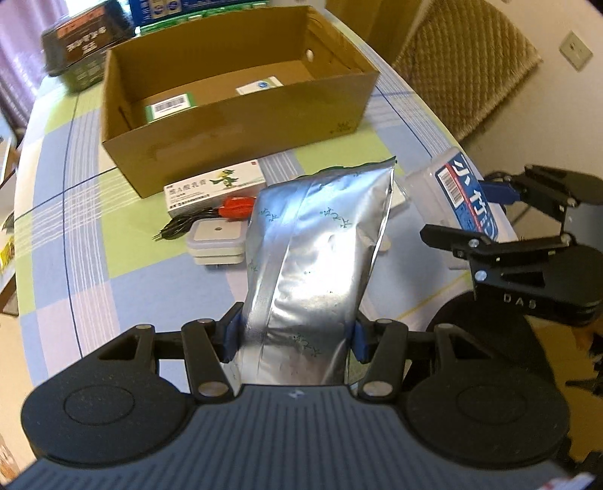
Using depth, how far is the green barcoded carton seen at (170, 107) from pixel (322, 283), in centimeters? 25.0 cm
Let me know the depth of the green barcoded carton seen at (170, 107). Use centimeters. 25.0 cm
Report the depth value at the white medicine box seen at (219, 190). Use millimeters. 323 mm
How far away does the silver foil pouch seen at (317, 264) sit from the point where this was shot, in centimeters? 11.9 cm
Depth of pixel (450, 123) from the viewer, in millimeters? 805 mm
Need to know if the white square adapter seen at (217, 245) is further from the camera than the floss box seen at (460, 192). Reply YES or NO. YES
